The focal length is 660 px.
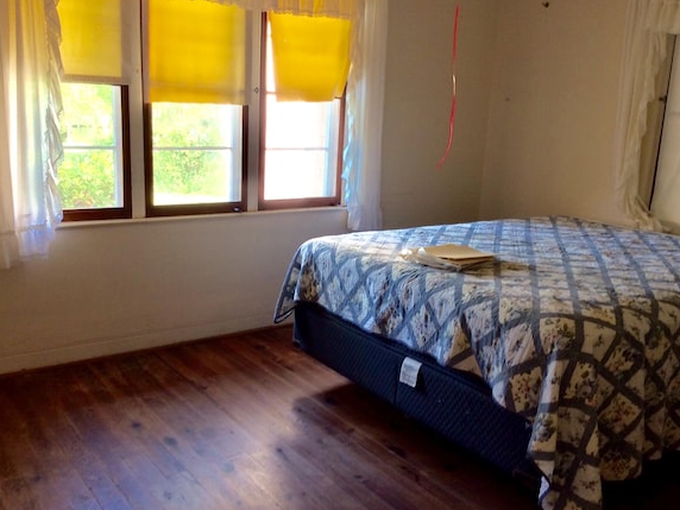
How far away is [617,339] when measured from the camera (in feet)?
7.02

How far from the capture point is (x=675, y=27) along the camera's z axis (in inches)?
141

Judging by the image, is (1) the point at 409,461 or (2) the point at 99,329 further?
(2) the point at 99,329

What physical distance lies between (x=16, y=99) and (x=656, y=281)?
2754 mm

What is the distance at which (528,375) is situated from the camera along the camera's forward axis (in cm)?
208

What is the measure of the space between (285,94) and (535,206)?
1.93 meters

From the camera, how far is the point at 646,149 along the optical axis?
3.89m

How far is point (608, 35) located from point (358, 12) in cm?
151

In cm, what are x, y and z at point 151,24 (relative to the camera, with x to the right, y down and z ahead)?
(-92, -113, 322)

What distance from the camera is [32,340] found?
3.17 meters

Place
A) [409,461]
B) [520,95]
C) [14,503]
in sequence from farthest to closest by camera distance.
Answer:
[520,95] → [409,461] → [14,503]

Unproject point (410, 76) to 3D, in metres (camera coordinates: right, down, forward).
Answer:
(0.45, -1.15, 4.24)

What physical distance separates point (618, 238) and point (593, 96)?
1077 mm

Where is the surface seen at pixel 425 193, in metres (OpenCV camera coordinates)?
(0.58, -0.42, 4.52)

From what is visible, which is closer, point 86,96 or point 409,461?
point 409,461

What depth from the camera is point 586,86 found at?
13.5 feet

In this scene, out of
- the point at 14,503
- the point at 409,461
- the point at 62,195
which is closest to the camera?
the point at 14,503

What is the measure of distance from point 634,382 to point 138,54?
8.56 feet

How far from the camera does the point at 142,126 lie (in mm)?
3305

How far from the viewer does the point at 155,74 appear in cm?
326

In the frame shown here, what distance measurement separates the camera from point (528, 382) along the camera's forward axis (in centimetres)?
208

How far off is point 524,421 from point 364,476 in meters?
0.65
